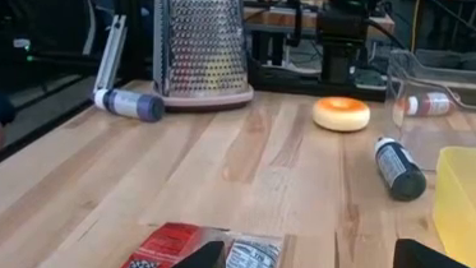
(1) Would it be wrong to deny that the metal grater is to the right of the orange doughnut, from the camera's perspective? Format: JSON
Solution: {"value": "no"}
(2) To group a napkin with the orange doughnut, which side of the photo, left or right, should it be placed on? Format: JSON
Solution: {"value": "right"}
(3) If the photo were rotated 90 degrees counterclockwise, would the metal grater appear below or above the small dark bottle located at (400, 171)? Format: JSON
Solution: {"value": "below"}
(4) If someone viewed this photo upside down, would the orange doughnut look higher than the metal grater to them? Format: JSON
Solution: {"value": "yes"}
